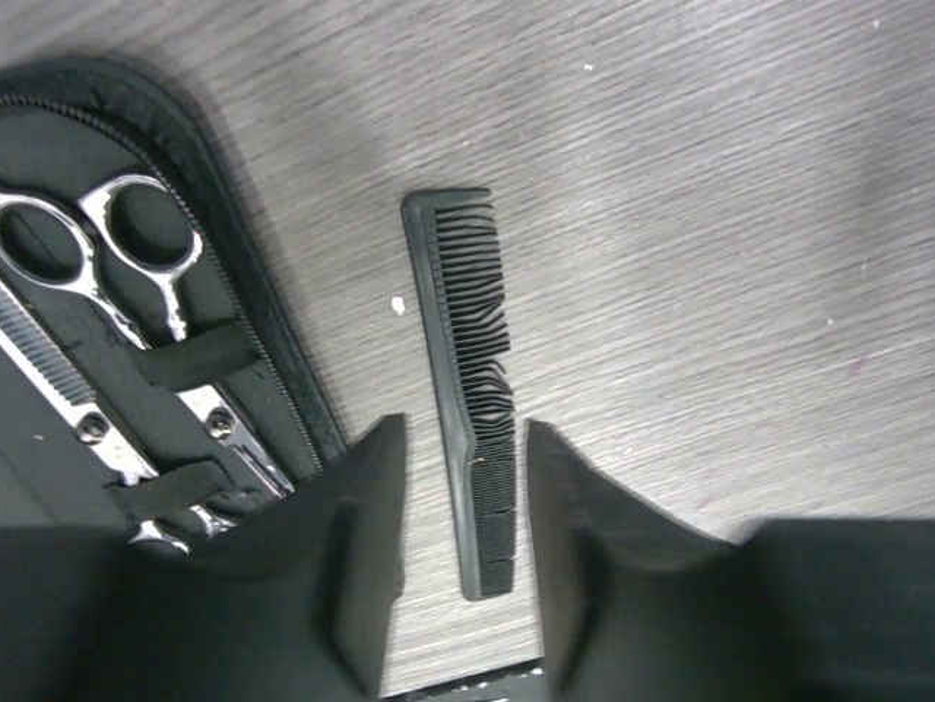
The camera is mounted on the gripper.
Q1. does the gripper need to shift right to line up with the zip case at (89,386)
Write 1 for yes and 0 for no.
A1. 0

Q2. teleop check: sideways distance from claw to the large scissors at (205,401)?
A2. 7.7 centimeters to the left

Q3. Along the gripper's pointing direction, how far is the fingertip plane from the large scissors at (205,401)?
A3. 2.8 centimeters

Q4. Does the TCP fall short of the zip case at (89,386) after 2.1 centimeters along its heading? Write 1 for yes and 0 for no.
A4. 1

